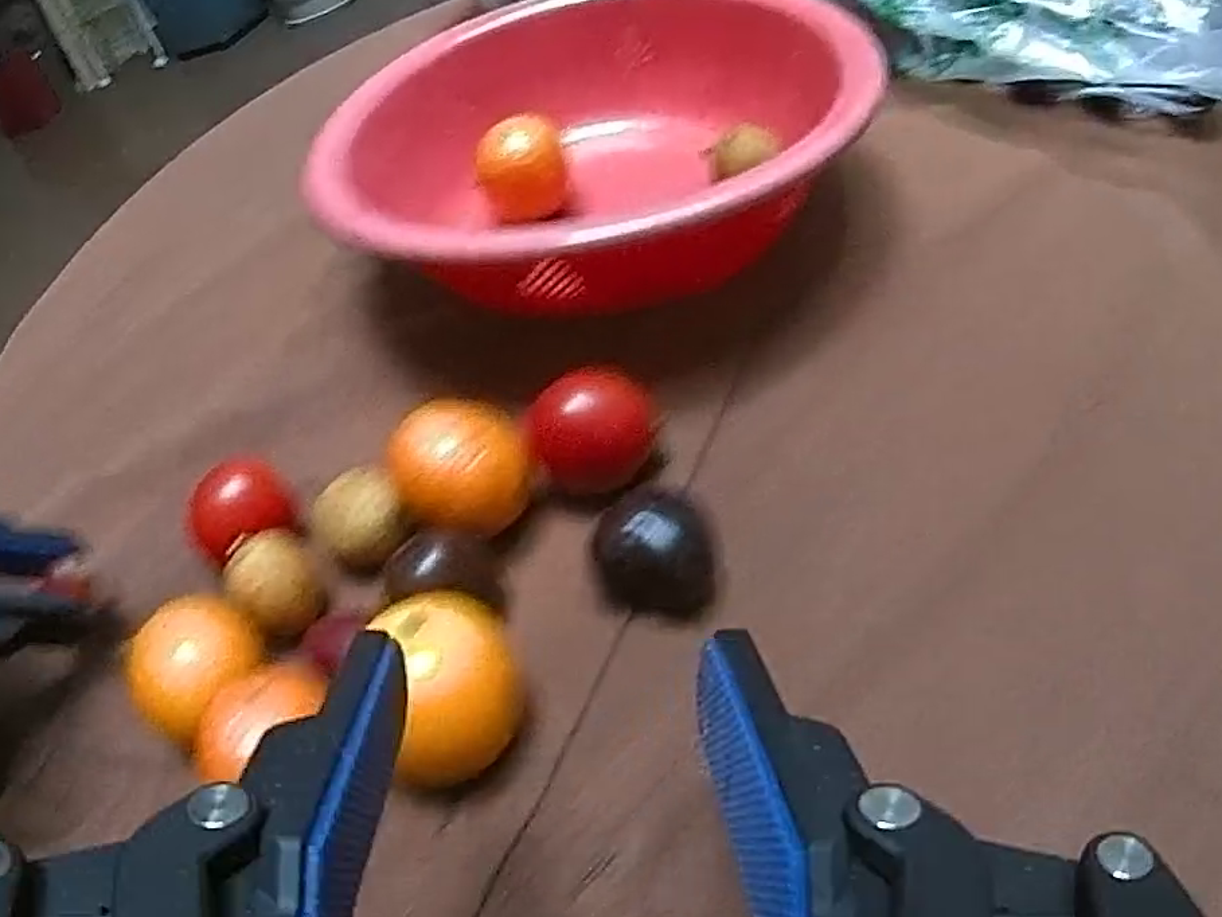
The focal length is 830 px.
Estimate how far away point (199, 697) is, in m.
0.172
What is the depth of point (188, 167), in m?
0.448
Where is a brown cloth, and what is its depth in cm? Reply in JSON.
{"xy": [1107, 471], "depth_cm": 17.6}
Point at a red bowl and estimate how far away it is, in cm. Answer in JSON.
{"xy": [644, 70], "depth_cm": 32.0}
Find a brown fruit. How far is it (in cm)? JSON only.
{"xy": [270, 574], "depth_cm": 19.5}
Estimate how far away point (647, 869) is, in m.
0.149
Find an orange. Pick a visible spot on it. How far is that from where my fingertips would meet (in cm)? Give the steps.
Where the fingertips would meet: pixel (553, 669), depth: about 12.9 cm
Orange: pixel (464, 701), depth: about 15.4 cm
Ahead = object depth - fingertip depth = 15.4 - 12.9 = 2.5 cm
Right of the fingertips: about -1.7 cm
Down from the fingertips: about 1.4 cm
Total distance = sqrt(ahead^2 + right^2 + down^2) = sqrt(2.5^2 + (-1.7)^2 + 1.4^2) = 3.3 cm
